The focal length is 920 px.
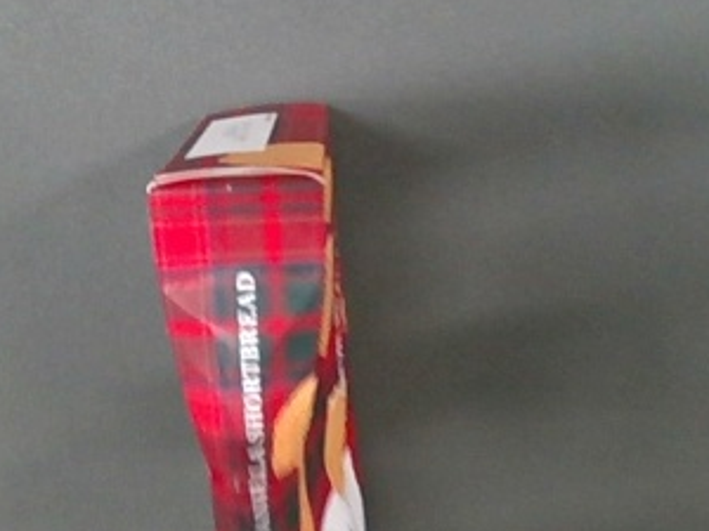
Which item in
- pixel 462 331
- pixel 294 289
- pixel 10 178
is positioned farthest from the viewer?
pixel 462 331

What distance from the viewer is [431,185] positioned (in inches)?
12.58

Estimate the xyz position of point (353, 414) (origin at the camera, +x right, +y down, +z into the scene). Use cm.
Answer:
(-0.1, 5.6, 34.1)

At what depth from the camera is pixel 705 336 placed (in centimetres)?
34.2

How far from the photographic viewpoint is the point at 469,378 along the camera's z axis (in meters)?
0.341

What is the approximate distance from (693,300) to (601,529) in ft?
0.326

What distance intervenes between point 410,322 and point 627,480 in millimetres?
111

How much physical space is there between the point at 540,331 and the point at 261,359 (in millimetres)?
153

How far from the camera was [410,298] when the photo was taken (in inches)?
13.03

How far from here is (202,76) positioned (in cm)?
30.4

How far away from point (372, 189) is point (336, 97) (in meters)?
0.033

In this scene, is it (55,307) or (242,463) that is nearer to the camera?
(242,463)

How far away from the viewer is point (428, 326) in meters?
0.334

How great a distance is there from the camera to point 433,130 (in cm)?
31.4

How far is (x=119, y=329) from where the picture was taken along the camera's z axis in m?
0.327

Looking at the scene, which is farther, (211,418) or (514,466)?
(514,466)

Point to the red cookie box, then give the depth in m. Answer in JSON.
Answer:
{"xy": [270, 459], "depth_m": 0.221}

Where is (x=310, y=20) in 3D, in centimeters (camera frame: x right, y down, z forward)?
(-1.4, -7.9, 30.2)
